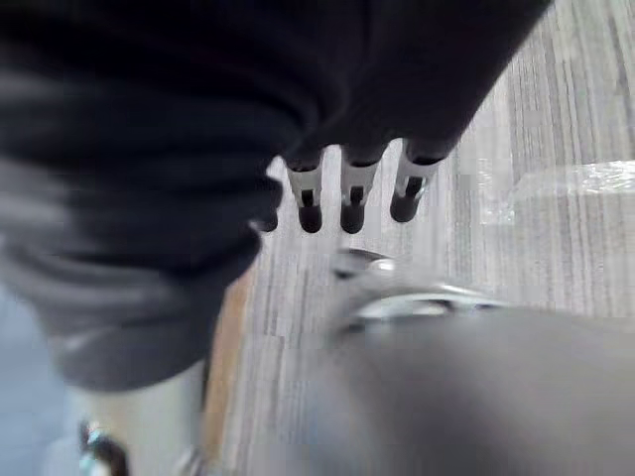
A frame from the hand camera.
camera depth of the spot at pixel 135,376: 72 mm.
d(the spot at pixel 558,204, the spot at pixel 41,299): 651 mm.
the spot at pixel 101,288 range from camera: 62 mm.
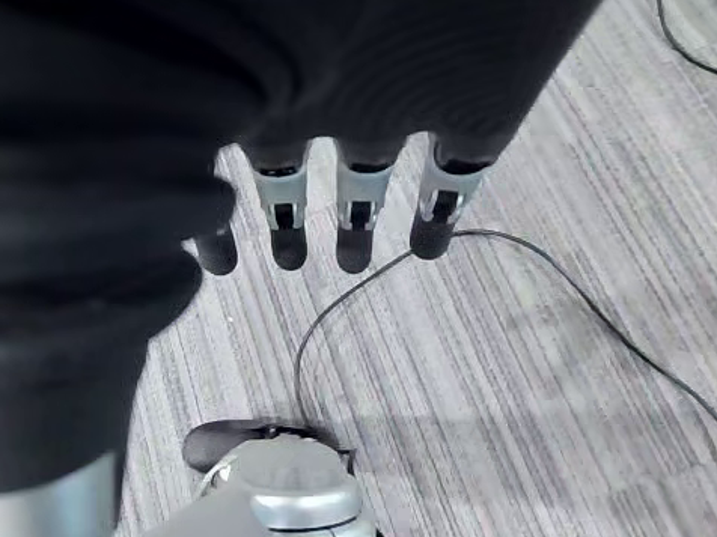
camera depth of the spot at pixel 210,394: 600 mm.
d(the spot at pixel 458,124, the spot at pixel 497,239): 579 mm.
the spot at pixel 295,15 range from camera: 65 mm.
